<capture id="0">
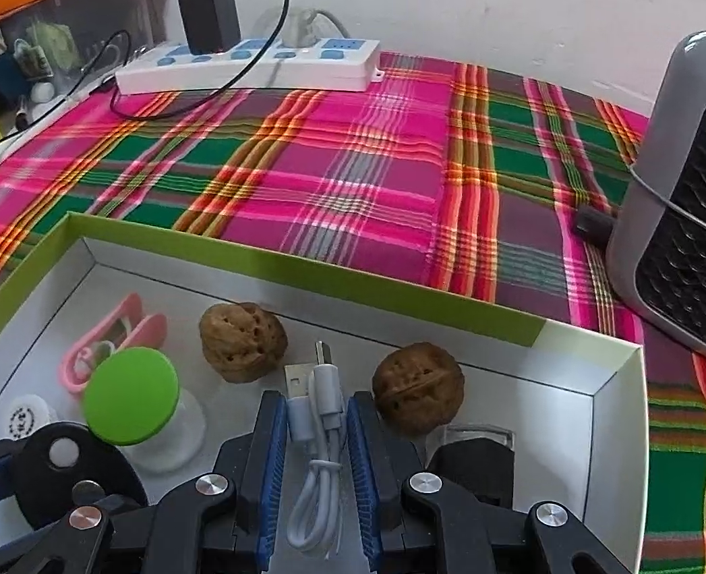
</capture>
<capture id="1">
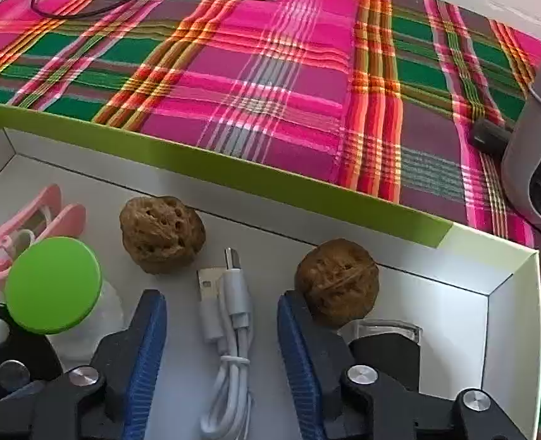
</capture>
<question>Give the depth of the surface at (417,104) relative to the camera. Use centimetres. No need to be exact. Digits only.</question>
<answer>21</answer>
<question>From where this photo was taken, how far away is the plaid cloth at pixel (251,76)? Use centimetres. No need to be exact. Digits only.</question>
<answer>22</answer>
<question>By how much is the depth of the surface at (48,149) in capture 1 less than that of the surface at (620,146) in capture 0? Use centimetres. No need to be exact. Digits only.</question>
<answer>12</answer>
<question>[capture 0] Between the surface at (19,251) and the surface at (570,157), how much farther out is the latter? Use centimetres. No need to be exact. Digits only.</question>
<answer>6</answer>
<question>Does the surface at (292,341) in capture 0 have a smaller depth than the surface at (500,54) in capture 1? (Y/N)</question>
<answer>Y</answer>
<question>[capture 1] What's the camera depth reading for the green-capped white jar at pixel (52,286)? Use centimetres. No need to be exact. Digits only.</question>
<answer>10</answer>
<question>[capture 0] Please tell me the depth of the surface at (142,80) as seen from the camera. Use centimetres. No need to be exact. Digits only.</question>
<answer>33</answer>
